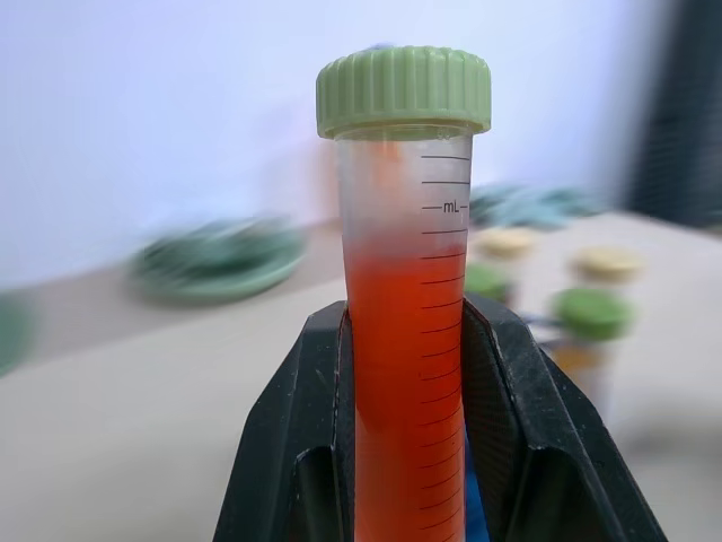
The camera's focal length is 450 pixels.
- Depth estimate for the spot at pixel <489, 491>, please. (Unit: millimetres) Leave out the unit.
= 70
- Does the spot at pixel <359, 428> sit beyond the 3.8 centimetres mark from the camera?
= Yes.
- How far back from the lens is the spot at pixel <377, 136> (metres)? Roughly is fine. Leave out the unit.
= 0.08
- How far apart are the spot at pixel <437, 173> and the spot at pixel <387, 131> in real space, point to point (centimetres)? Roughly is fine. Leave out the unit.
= 1
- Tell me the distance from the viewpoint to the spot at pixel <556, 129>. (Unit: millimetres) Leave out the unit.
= 889
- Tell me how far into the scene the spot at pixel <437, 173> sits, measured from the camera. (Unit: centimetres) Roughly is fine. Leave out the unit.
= 8
